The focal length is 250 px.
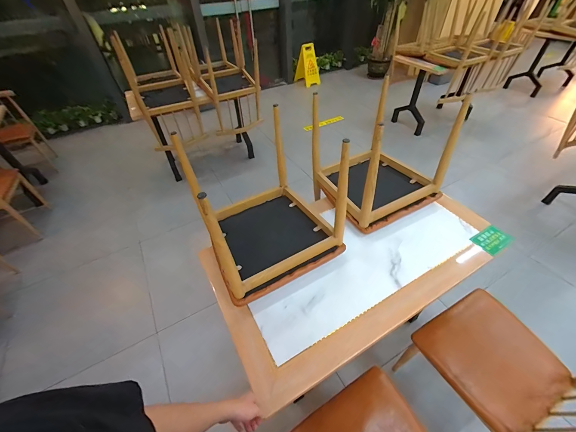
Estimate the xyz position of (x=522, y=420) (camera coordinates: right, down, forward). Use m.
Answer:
(0.802, 0.698, 0.859)

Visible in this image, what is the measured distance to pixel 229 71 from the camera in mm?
2392

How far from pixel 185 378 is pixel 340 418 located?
987mm

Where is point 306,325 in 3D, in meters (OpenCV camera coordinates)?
(0.057, 0.348, 0.795)

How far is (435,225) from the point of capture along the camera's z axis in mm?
1034

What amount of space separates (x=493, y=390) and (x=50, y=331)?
2.284 metres

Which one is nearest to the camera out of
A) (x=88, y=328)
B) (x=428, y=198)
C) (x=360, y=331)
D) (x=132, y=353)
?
(x=360, y=331)

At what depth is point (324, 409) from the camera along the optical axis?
0.876 m

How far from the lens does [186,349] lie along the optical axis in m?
1.492

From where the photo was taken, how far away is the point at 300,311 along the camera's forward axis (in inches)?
32.41

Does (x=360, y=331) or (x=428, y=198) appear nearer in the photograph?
(x=360, y=331)

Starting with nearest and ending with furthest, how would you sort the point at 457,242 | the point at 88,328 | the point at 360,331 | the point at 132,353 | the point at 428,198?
the point at 360,331 < the point at 457,242 < the point at 428,198 < the point at 132,353 < the point at 88,328

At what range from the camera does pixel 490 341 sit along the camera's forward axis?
1.019 metres

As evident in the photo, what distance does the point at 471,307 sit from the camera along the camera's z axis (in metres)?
1.167

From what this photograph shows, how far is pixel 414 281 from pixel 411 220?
0.270 m

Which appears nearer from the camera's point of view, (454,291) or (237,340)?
(237,340)

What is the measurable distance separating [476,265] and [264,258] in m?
0.774

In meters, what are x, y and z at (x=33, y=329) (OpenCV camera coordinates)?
(-1.517, 0.679, 1.498)

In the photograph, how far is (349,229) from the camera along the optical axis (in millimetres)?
1019

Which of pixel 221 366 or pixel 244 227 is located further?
pixel 221 366

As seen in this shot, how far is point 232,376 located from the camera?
4.769ft

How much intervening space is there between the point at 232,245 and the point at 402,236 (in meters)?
0.689

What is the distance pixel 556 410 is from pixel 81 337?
2.368 m
